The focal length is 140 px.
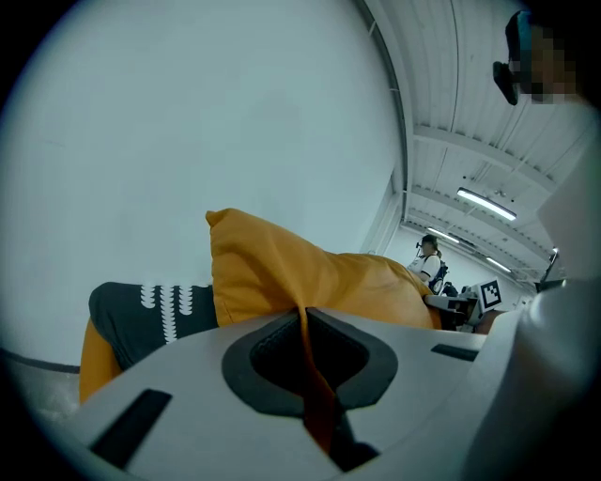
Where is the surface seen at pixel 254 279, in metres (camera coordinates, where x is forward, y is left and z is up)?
(0.103, 0.036, -0.029)

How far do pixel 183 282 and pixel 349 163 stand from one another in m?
1.05

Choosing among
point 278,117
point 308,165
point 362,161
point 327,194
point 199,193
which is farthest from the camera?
point 362,161

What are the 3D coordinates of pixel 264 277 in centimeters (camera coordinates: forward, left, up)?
(10.2, 2.9, -2.8)

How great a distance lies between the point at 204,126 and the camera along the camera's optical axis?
268 millimetres

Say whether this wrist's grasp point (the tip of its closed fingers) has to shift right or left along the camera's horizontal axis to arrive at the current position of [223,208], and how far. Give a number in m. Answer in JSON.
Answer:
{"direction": "left", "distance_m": 0.259}

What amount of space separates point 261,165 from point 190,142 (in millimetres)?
234

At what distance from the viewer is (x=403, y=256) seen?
157.17 inches

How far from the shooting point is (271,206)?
0.55m

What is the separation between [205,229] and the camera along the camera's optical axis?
393 millimetres

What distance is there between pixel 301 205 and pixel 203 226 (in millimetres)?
437

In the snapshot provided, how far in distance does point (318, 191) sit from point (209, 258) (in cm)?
59.2

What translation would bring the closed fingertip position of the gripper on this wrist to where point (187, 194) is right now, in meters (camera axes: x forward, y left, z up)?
(0.208, 0.327, 0.181)

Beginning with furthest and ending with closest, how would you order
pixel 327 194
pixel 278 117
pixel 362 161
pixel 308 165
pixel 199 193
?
pixel 362 161 > pixel 327 194 > pixel 308 165 > pixel 278 117 > pixel 199 193

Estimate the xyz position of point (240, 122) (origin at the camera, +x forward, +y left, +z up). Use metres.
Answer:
(0.328, 0.184, 0.352)

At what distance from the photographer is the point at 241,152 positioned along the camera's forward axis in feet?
1.24

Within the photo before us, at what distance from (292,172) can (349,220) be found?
2.474 feet

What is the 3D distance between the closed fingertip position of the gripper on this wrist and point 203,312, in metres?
0.50

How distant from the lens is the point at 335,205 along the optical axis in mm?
898

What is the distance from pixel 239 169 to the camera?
39.7 centimetres

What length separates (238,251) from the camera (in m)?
0.10

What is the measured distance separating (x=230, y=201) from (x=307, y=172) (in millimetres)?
367

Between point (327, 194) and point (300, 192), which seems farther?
point (327, 194)

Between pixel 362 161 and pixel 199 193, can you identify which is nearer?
pixel 199 193

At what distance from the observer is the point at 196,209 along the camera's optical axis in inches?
13.85

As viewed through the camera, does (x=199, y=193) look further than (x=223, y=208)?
No

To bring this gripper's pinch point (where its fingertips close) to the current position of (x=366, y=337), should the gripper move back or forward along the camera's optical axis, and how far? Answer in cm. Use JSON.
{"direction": "back", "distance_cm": 5.1}
